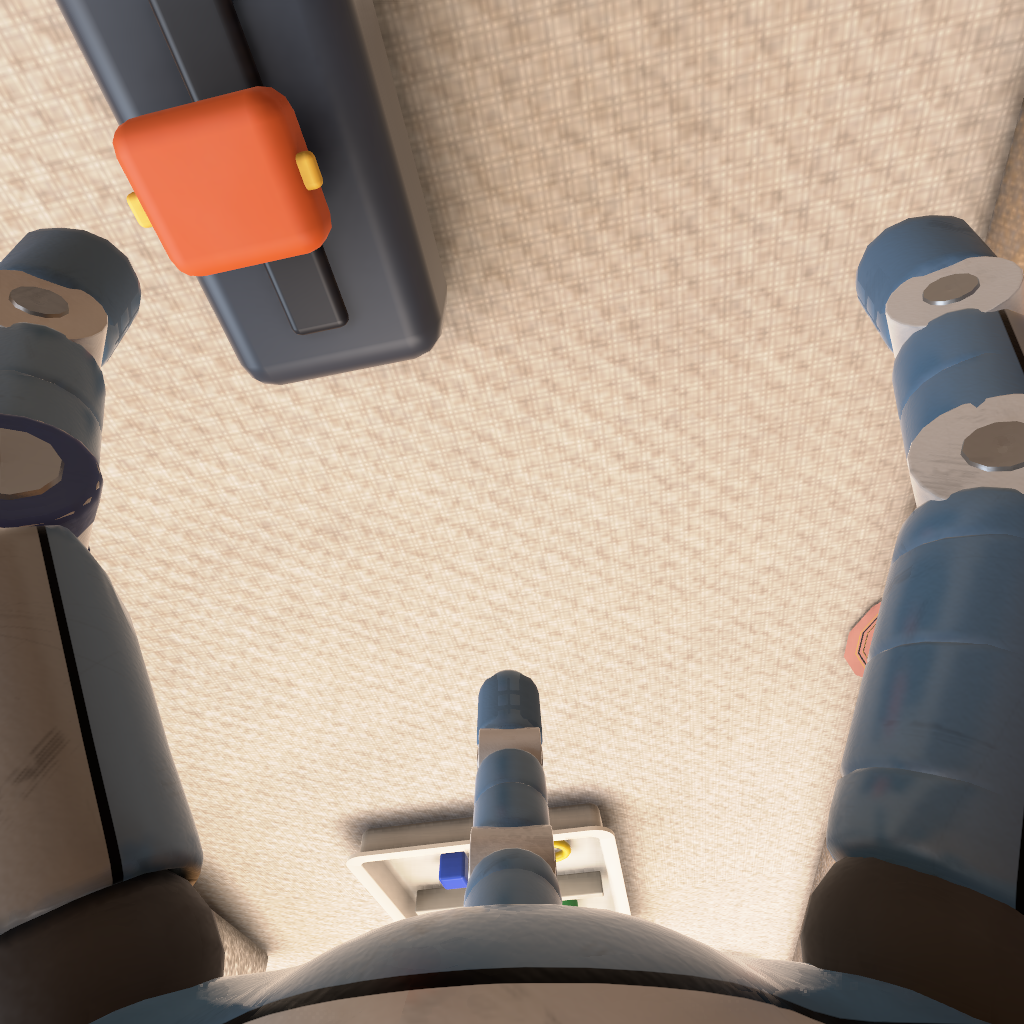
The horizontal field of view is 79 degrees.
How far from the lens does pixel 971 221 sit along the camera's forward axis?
301 mm

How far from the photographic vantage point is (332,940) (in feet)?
2.932

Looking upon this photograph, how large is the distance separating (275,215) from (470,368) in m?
0.163

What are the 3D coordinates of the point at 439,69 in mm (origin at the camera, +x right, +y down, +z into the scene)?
(-30, -184, 258)

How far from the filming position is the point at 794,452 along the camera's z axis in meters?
0.383

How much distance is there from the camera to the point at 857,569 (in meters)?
0.447

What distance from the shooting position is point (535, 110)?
10.56 inches

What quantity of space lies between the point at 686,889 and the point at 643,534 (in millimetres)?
627

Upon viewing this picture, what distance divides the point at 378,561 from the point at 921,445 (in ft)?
1.274

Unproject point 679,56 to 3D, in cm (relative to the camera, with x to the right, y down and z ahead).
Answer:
(6.9, -18.9, 25.7)

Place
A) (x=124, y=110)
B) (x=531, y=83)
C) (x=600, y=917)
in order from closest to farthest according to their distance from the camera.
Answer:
1. (x=600, y=917)
2. (x=124, y=110)
3. (x=531, y=83)

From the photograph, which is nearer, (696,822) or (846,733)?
(846,733)

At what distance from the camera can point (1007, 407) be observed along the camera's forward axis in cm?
6.9

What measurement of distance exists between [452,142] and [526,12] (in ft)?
0.181

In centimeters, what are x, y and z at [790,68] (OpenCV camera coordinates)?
(11.7, -18.6, 26.1)

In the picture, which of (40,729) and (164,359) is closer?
(40,729)

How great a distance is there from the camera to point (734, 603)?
0.467 metres

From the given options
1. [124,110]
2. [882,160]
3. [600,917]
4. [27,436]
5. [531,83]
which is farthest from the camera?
[882,160]

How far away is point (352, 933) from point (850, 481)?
0.897m

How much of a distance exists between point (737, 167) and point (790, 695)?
1.421 feet

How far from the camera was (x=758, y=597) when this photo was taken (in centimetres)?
46.3

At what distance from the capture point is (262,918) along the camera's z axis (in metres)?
0.835

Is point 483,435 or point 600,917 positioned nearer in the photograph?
point 600,917
